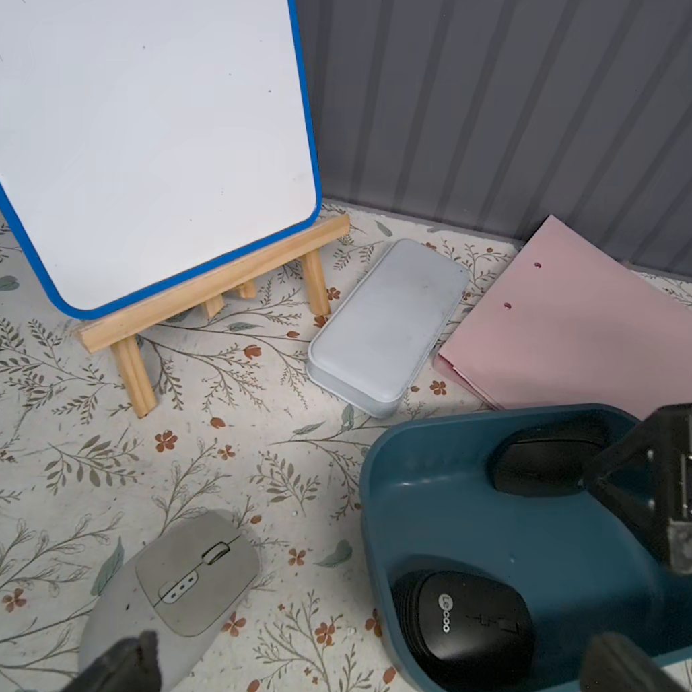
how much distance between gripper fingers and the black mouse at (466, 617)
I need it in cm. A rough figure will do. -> About 21 cm.
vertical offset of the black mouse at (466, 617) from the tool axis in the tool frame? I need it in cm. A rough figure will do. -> Down: 15 cm.
